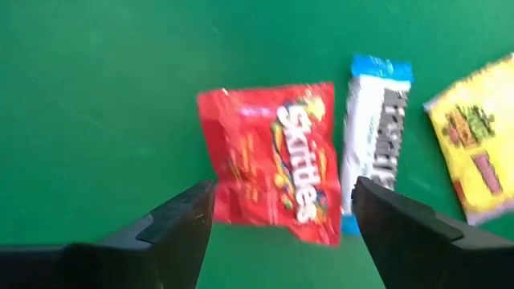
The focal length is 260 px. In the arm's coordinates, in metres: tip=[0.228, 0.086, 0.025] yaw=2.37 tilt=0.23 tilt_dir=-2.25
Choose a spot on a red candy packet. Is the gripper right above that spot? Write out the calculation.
Red candy packet: pixel (269, 160)
Where the gripper would land: (283, 177)
Offset right in the image: about -0.007 m
Offset up in the image: about 0.009 m
Image right, in the arm's axes = (cos(yaw), sin(yaw)) = (cos(2.37), sin(2.37)) = (-0.717, 0.697)
Image up, in the arm's axes = (-sin(yaw), cos(yaw)) = (-0.697, -0.717)
Move = offset right * image right + offset up * image up = -0.007 * (-0.717, 0.697) + 0.009 * (-0.697, -0.717) = (-0.001, -0.011) m
New position = tip + move = (0.228, 0.086) + (-0.001, -0.011) = (0.227, 0.075) m
Distance to move = sqrt((-0.001)^2 + (-0.011)^2) = 0.011 m
Lined up (within 0.02 m)? 0.011 < 0.02, so yes
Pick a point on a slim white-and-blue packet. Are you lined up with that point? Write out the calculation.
Slim white-and-blue packet: pixel (377, 132)
Where the gripper would land: (283, 177)
Offset right in the image: about 0.048 m
Offset up in the image: about 0.022 m
Image right, in the arm's axes = (cos(yaw), sin(yaw)) = (cos(2.37), sin(2.37)) = (-0.717, 0.697)
Image up, in the arm's axes = (-sin(yaw), cos(yaw)) = (-0.697, -0.717)
Move = offset right * image right + offset up * image up = 0.048 * (-0.717, 0.697) + 0.022 * (-0.697, -0.717) = (-0.050, 0.018) m
New position = tip + move = (0.228, 0.086) + (-0.050, 0.018) = (0.178, 0.104) m
Distance to move = sqrt((-0.050)^2 + 0.018^2) = 0.053 m
Lined up (within 0.02 m)? 0.053 >= 0.02, so no
